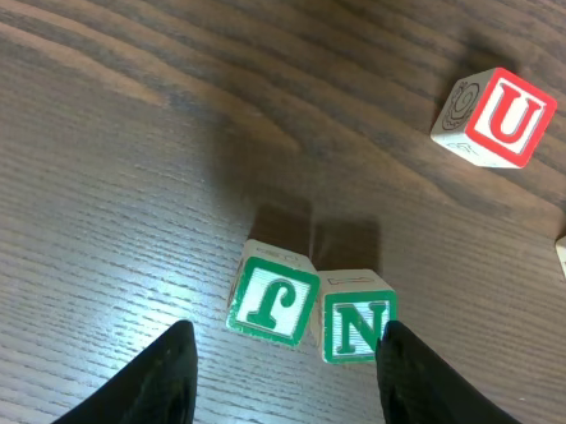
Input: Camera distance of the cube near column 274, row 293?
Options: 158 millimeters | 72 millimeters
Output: 158 millimeters
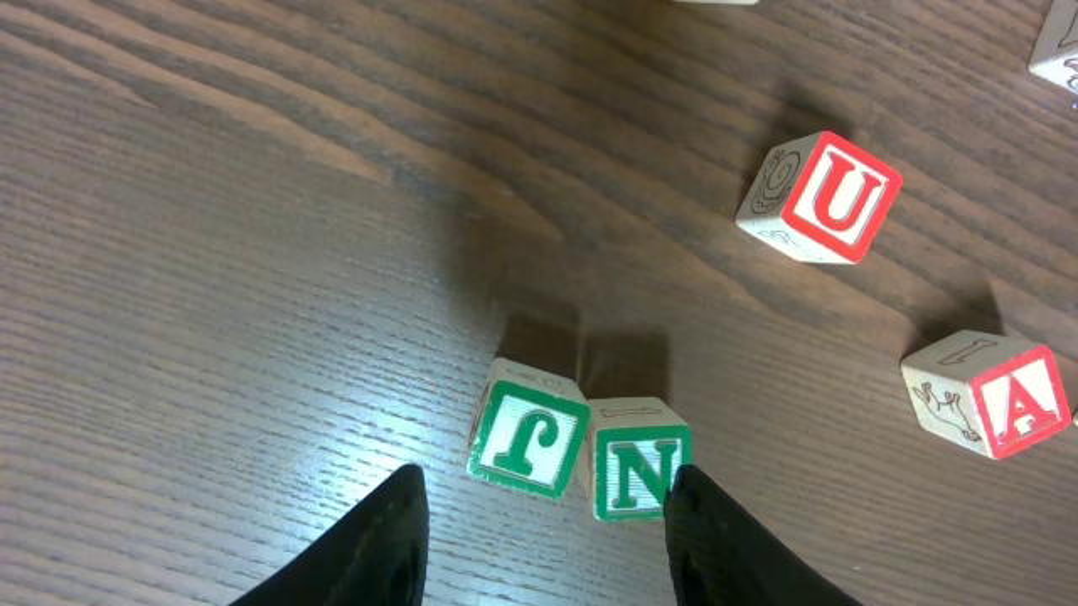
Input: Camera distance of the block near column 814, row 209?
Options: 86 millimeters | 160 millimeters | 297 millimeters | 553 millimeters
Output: 160 millimeters
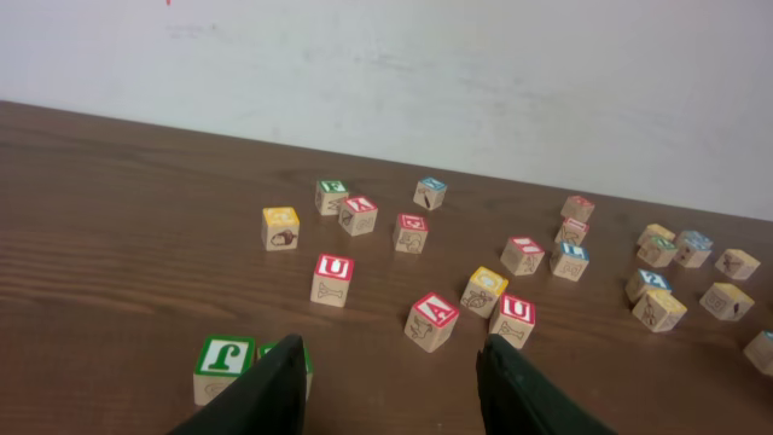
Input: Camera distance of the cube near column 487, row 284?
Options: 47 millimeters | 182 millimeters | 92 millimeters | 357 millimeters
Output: 357 millimeters
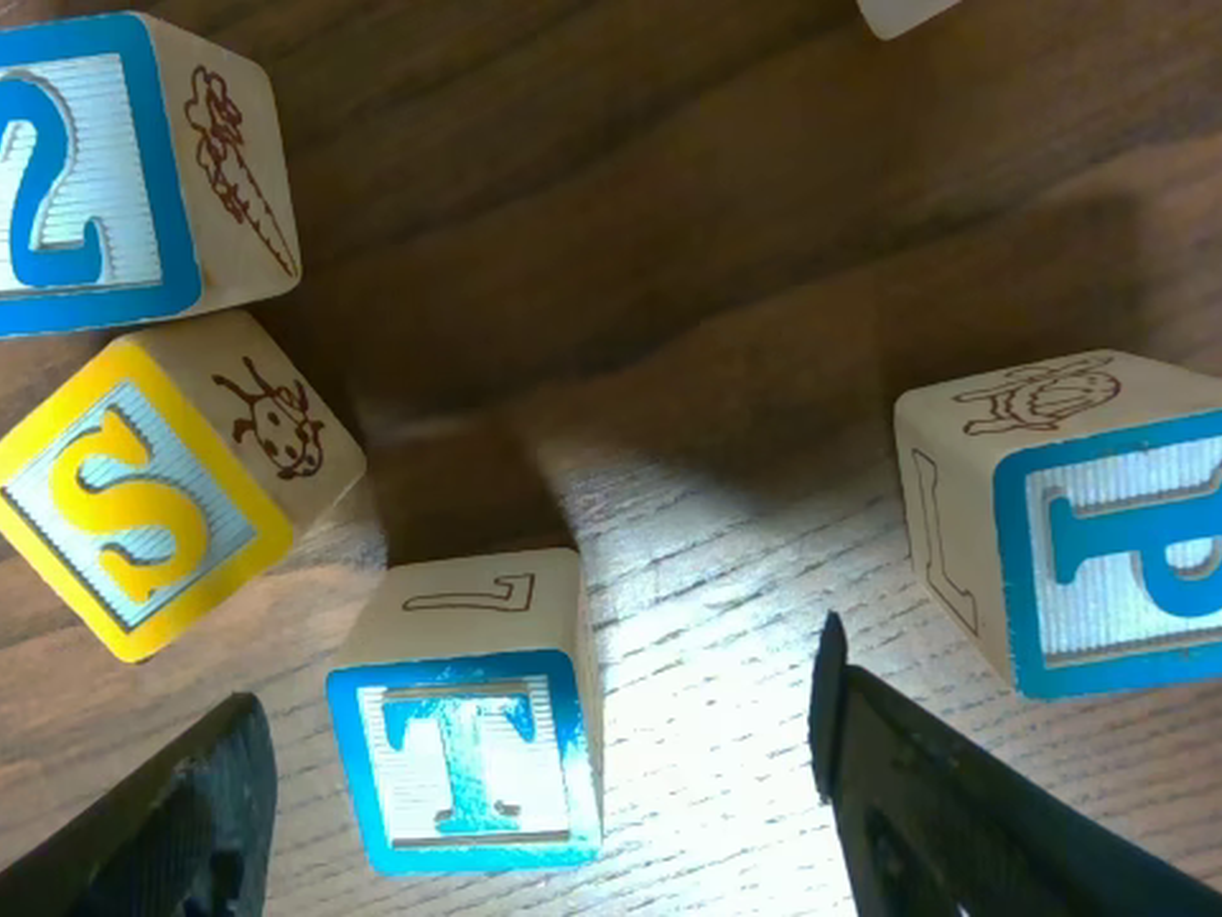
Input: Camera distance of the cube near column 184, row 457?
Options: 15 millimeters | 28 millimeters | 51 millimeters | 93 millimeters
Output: 93 millimeters
